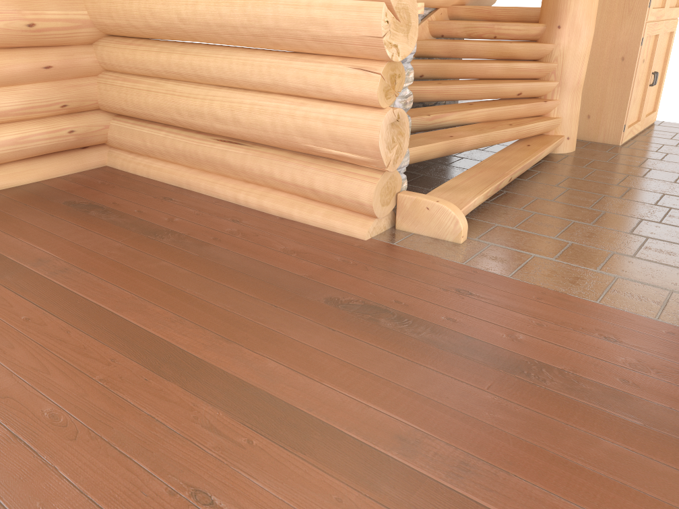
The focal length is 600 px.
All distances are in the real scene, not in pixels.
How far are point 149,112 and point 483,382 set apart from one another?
385 centimetres

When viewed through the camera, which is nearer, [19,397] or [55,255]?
[19,397]

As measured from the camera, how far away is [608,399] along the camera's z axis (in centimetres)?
252

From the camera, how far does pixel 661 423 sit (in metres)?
2.38

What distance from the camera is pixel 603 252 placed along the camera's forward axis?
3.97m

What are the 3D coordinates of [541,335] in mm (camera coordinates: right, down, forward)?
(1013, 406, 2989)

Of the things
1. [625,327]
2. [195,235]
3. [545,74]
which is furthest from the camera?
[545,74]

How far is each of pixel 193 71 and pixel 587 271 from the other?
128 inches

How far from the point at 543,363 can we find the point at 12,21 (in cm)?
465

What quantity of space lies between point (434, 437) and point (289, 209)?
2.52m

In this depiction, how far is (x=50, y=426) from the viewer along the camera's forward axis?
91.3 inches

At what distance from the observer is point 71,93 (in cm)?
534

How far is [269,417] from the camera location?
2.38 meters

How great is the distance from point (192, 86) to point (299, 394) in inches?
127

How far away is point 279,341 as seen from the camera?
9.53 ft

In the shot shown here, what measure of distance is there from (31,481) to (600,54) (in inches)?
268

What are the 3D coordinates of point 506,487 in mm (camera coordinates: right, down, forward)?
(578, 804, 2063)

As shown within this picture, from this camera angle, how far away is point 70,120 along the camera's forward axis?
17.7ft

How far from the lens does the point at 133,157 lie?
18.3ft

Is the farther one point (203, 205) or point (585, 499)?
point (203, 205)

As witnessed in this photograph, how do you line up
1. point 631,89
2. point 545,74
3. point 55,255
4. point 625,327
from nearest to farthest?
point 625,327, point 55,255, point 545,74, point 631,89

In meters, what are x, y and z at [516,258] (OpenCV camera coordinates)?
(1.15, 0.02, 3.87)

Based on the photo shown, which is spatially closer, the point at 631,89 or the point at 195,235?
the point at 195,235
